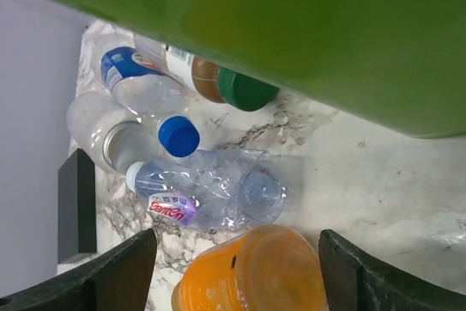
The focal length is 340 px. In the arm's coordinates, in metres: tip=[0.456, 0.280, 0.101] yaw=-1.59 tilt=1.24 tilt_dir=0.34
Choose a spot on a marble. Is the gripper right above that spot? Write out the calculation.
Marble: at (432, 207)
Going straight down, the gripper lands at: (335, 245)
Gap right in the picture ≈ 0.057 m
Gap up in the picture ≈ 0.015 m
Picture right, in the arm's axes = (cos(yaw), sin(yaw)) = (cos(-1.59), sin(-1.59)) = (-0.019, -1.000)
Picture up, in the arm's axes = (-sin(yaw), cos(yaw)) = (1.000, -0.019)
Move = gap right × picture right + gap up × picture up = 0.057 × (-0.019, -1.000) + 0.015 × (1.000, -0.019) = (0.014, -0.057) m
Goal = tip + move = (0.456, 0.280) + (0.014, -0.057) = (0.470, 0.223) m
Distance to move = √(0.014² + (-0.057)²) = 0.059 m
Lined up (within 0.02 m)? 0.059 ≥ 0.02, so no
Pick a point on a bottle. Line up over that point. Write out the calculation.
Bottle: at (252, 289)
Going straight down, the gripper lands at: (335, 245)
Gap right in the picture ≈ -0.012 m
Gap up in the picture ≈ -0.023 m
Picture right, in the arm's axes = (cos(yaw), sin(yaw)) = (cos(-1.59), sin(-1.59)) = (-0.019, -1.000)
Picture up, in the arm's axes = (-sin(yaw), cos(yaw)) = (1.000, -0.019)
Move = gap right × picture right + gap up × picture up = -0.012 × (-0.019, -1.000) + (-0.023) × (1.000, -0.019) = (-0.023, 0.012) m
Goal = tip + move = (0.456, 0.280) + (-0.023, 0.012) = (0.433, 0.292) m
Distance to move = √((-0.023)² + 0.012²) = 0.026 m
Lined up before moving (within 0.02 m)? 0.026 ≥ 0.02, so no
